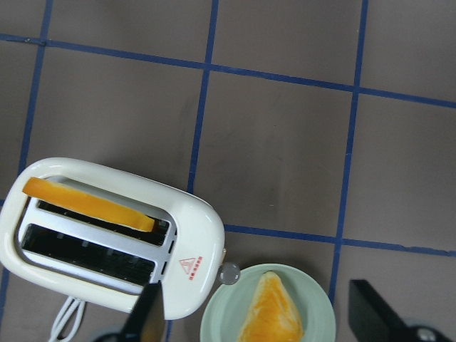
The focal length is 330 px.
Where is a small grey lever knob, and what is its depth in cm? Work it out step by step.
Location: (229, 272)
Edge pixels: (229, 262), (229, 284)
Apparent size = 284 − 262 = 22 px
Actual size ≈ 2.3 cm
Depth = focal length × actual size / apparent size = 330 × 2.3 / 22 = 34.5 cm
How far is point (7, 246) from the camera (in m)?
0.31
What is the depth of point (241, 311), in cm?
49.5
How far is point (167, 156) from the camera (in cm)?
49.2
